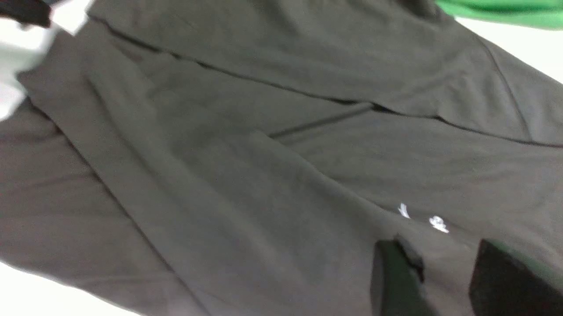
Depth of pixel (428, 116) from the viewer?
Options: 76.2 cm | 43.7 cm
43.7 cm
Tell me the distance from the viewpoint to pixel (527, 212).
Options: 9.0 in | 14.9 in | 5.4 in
14.9 in
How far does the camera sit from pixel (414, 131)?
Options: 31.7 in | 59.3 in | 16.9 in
16.9 in
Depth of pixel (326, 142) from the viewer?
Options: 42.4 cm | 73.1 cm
42.4 cm
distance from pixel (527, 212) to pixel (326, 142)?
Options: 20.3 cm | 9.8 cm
20.3 cm
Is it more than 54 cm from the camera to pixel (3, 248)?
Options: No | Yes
No
